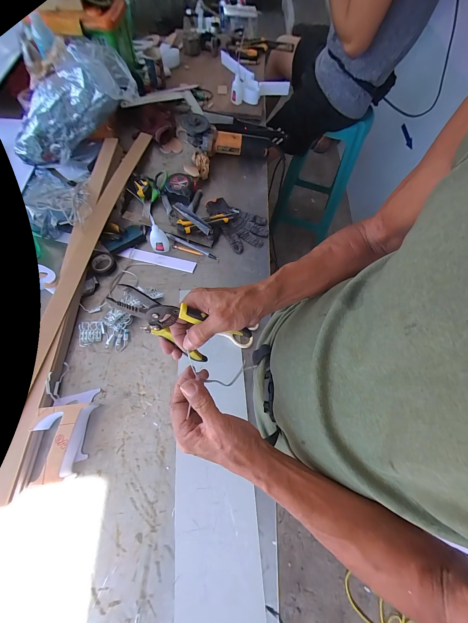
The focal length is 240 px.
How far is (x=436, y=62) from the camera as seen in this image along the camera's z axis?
99.3 cm

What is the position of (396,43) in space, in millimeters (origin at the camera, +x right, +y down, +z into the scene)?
(518, -857, 780)

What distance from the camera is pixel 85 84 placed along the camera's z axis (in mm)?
600

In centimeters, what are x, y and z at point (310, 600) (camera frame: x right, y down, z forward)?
(29.2, 110.6, 93.4)

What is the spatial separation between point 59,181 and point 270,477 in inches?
34.44

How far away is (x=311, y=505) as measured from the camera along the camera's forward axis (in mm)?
259

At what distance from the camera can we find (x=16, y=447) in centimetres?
42.2

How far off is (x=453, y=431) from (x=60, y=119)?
38.90 inches

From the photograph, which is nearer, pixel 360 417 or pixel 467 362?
pixel 467 362

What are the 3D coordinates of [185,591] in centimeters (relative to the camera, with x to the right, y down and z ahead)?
(-7.5, 43.6, 38.0)

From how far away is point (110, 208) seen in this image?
0.666 metres

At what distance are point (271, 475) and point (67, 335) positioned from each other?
0.506 m

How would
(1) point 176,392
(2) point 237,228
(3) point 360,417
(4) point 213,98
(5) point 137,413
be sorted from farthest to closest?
(4) point 213,98 > (2) point 237,228 > (5) point 137,413 > (1) point 176,392 > (3) point 360,417

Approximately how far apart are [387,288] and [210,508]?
45.2cm

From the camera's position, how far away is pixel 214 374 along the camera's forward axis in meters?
0.543

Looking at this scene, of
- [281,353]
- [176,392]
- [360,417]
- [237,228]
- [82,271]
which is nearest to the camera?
[360,417]

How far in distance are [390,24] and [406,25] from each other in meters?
0.047

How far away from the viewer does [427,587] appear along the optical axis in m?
0.227

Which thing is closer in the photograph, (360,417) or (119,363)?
(360,417)

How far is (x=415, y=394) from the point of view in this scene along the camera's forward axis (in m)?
0.193

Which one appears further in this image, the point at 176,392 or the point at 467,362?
the point at 176,392

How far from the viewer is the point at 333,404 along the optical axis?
0.268 m

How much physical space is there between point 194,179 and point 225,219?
0.609 ft
